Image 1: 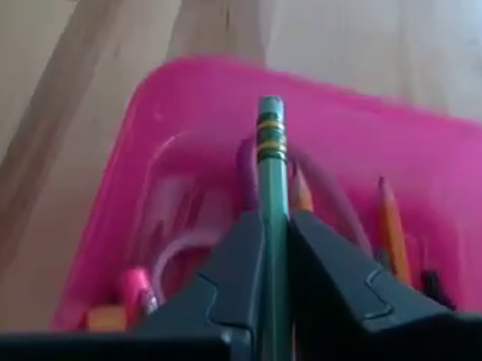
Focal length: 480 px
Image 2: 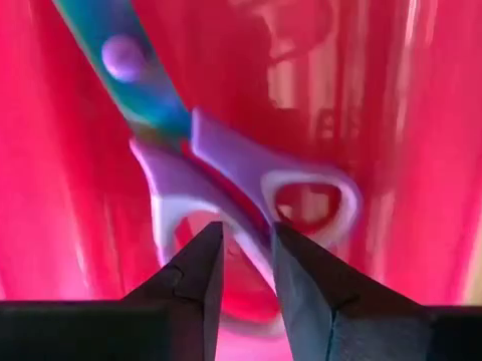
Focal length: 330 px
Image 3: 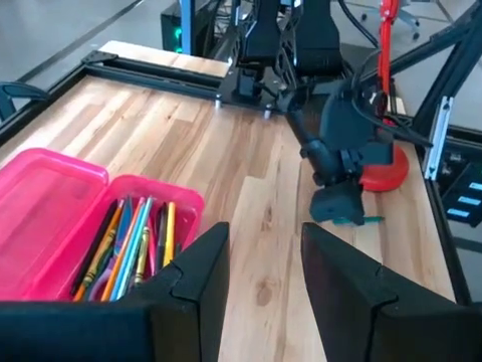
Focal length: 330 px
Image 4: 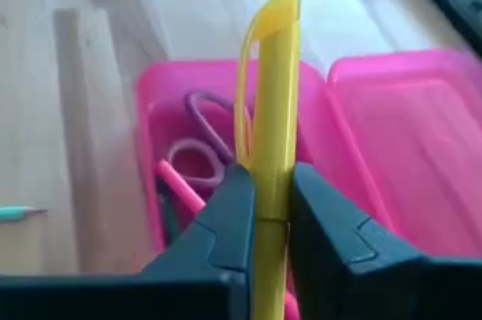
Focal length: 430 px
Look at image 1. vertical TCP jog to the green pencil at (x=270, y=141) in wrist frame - up: 18 millimetres
